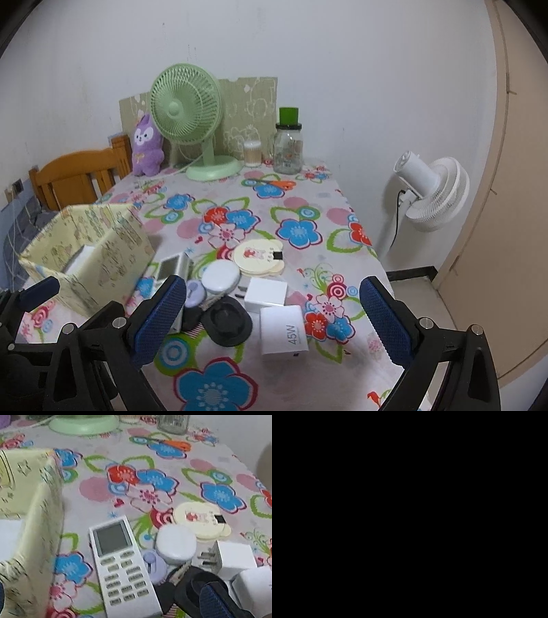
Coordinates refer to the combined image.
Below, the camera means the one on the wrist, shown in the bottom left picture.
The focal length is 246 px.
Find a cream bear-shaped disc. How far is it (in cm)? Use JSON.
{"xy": [202, 519], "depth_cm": 29.6}
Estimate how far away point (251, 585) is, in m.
0.200
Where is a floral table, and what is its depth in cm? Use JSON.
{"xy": [177, 480], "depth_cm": 38.5}
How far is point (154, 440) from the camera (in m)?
0.519
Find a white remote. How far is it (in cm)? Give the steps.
Pixel: (122, 575)
Edges: (98, 580), (146, 565)
Size in the image = √((146 − 98)² + (580 − 565)²) = 50 px
Actual size ≈ 4.4 cm
Depth = focal length × actual size ÷ size in the image = 246 × 4.4 ÷ 50 = 21.6 cm
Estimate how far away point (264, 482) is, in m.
0.812
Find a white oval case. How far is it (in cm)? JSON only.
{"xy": [175, 546], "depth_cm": 25.0}
